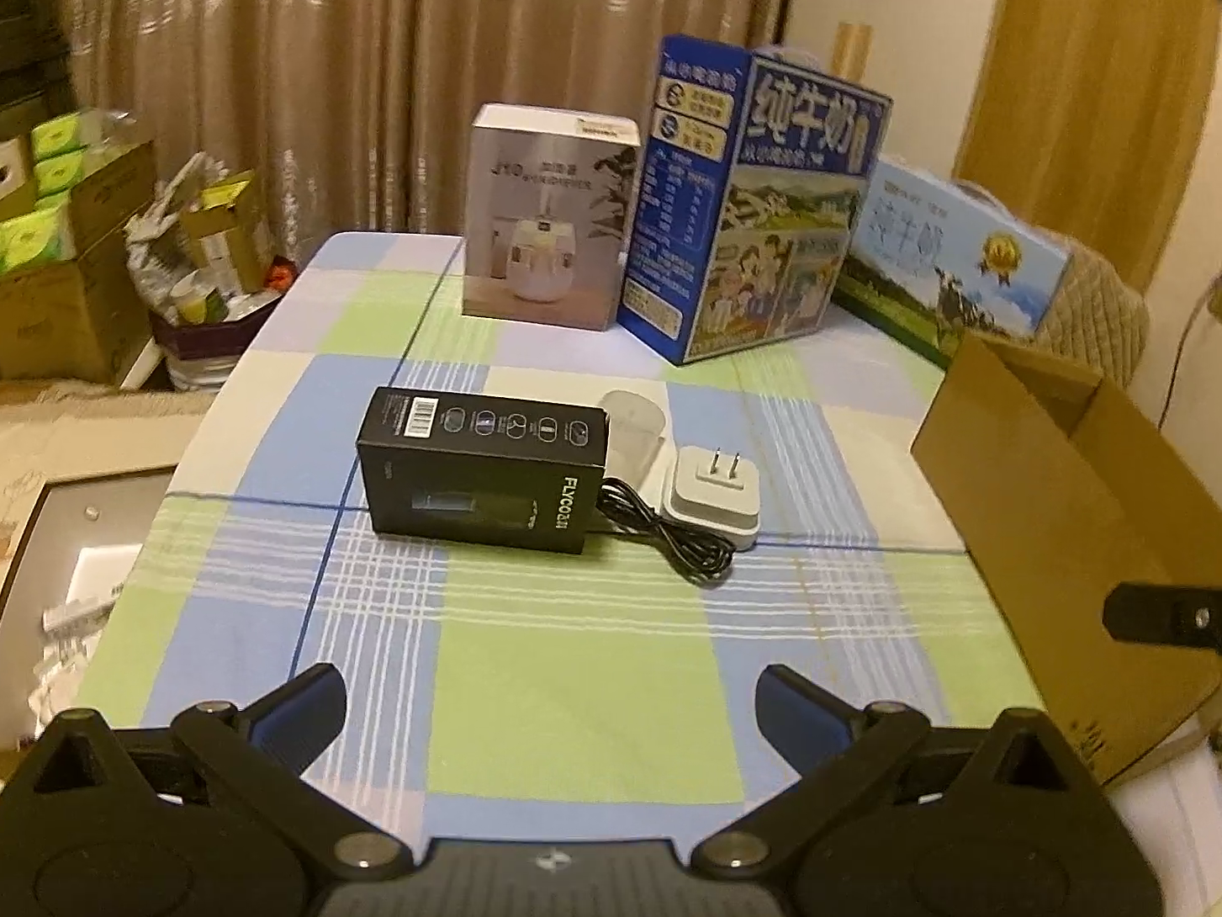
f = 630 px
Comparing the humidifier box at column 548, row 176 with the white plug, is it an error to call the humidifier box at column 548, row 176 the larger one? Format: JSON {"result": "no"}
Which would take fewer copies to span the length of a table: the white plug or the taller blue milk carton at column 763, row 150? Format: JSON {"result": "the taller blue milk carton"}
